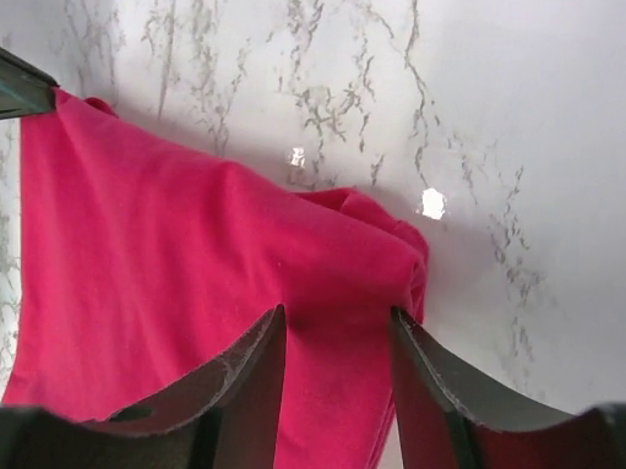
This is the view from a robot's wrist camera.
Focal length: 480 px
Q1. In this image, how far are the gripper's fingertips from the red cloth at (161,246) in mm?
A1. The straight-line distance between the gripper tips and the red cloth is 84 mm.

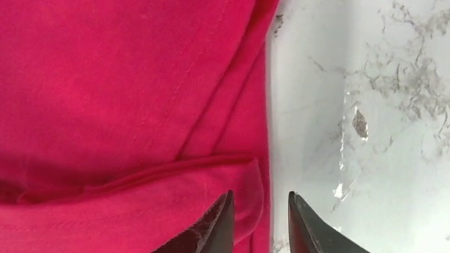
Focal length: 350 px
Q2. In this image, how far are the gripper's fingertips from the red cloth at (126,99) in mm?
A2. The straight-line distance between the gripper tips and the red cloth at (126,99) is 72 mm.

